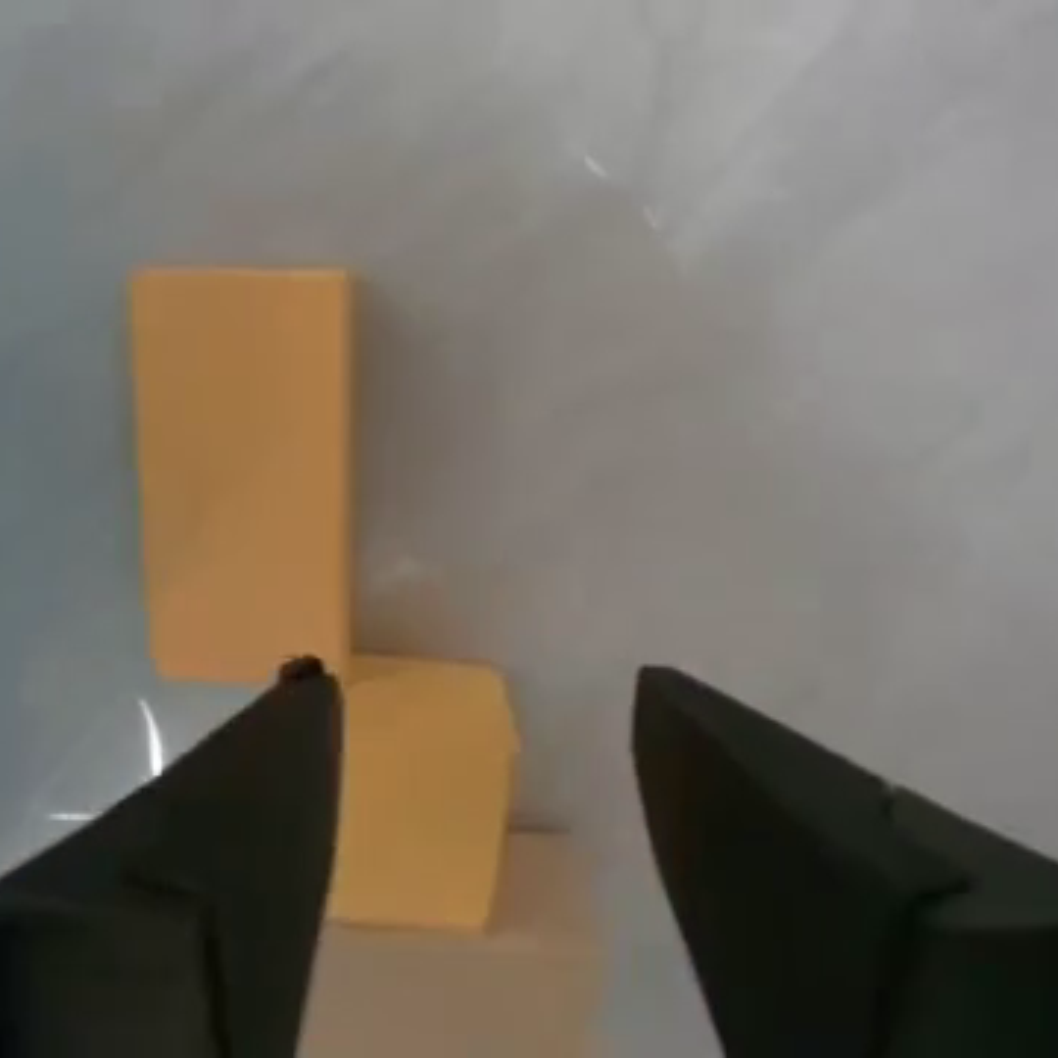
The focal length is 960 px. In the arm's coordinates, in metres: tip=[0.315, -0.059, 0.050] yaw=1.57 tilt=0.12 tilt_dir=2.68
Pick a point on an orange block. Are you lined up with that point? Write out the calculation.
Orange block: at (236, 333)
Where the gripper would land: (444, 556)
Offset right in the picture ~ -0.032 m
Offset up in the picture ~ 0.041 m
Picture right, in the arm's axes = (cos(yaw), sin(yaw)) = (cos(1.57), sin(1.57)) = (0.001, 1.000)
Picture up, in the arm's axes = (-sin(yaw), cos(yaw)) = (-1.000, 0.001)
Move = offset right * picture right + offset up * picture up = -0.032 * (0.001, 1.000) + 0.041 * (-1.000, 0.001) = (-0.041, -0.032) m
New position = tip + move = (0.315, -0.059) + (-0.041, -0.032) = (0.274, -0.091) m
Distance to move = sqrt((-0.041)**2 + (-0.032)**2) = 0.052 m
Lined up (within 0.02 m)? 0.052 >= 0.02, so no
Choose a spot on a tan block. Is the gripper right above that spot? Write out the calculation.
Tan block: at (433, 745)
Where the gripper would land: (444, 556)
Offset right in the picture ~ -0.004 m
Offset up in the picture ~ -0.021 m
Picture right, in the arm's axes = (cos(yaw), sin(yaw)) = (cos(1.57), sin(1.57)) = (0.001, 1.000)
Picture up, in the arm's axes = (-sin(yaw), cos(yaw)) = (-1.000, 0.001)
Move = offset right * picture right + offset up * picture up = -0.004 * (0.001, 1.000) + (-0.021) * (-1.000, 0.001) = (0.021, -0.004) m
New position = tip + move = (0.315, -0.059) + (0.021, -0.004) = (0.336, -0.063) m
Distance to move = sqrt(0.021**2 + (-0.004)**2) = 0.021 m
Lined up (within 0.02 m)? 0.021 >= 0.02, so no
